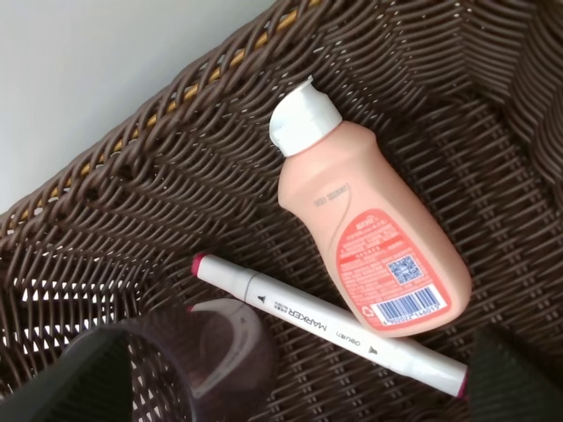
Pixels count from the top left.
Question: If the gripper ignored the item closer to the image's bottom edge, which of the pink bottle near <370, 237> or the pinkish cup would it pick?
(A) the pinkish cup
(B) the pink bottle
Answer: B

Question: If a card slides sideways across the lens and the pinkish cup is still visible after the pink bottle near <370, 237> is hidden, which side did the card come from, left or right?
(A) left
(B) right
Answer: B

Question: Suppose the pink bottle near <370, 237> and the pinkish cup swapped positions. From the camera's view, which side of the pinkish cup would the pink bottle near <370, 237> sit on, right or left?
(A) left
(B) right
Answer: A

